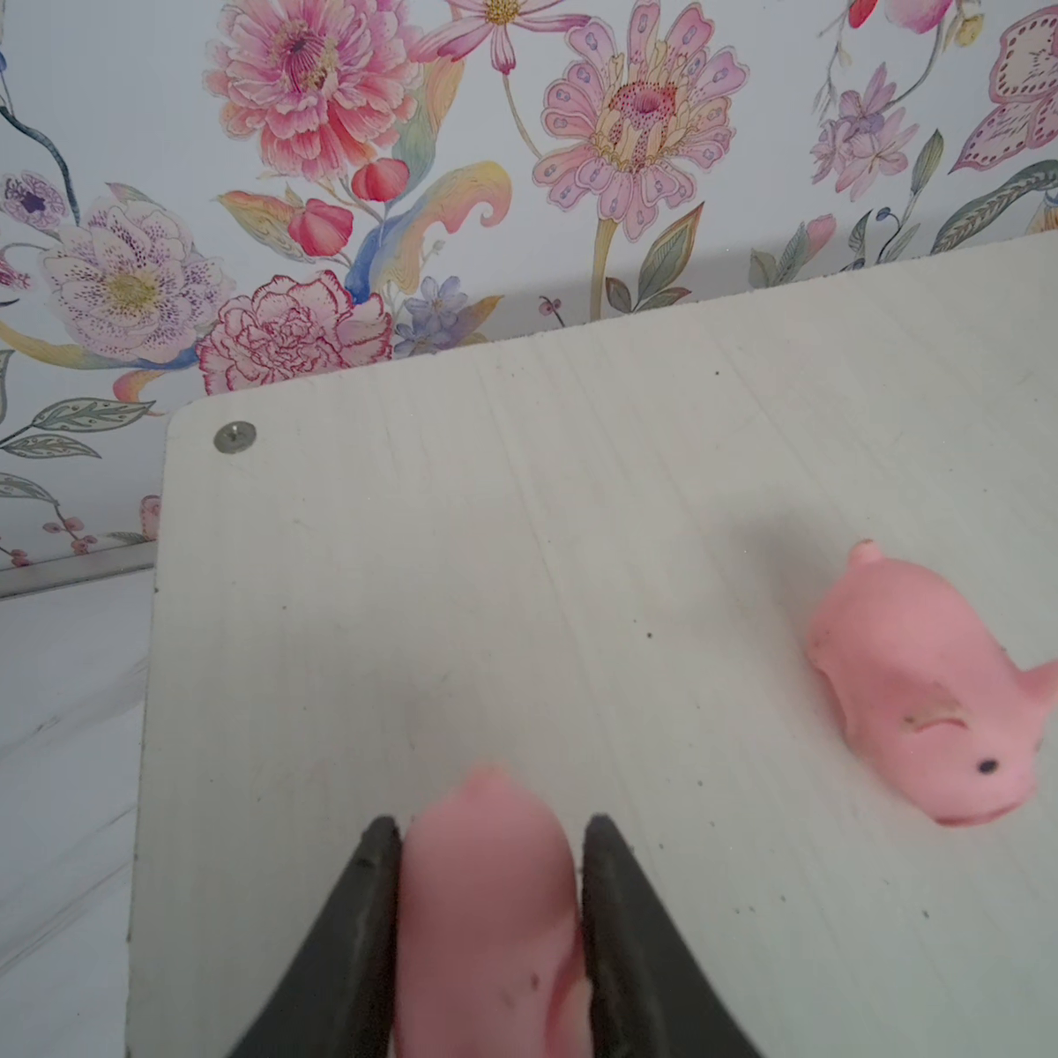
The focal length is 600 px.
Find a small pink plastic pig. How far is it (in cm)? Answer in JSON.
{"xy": [946, 714], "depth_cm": 10.0}
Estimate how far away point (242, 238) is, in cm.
41.1
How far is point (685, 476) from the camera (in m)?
0.166
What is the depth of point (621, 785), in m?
0.122
